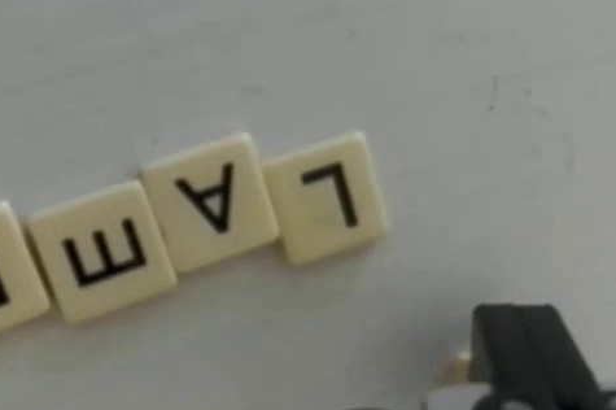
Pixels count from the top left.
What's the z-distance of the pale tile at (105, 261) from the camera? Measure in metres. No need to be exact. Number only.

0.15

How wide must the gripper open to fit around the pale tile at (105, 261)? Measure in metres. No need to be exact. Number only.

0.02

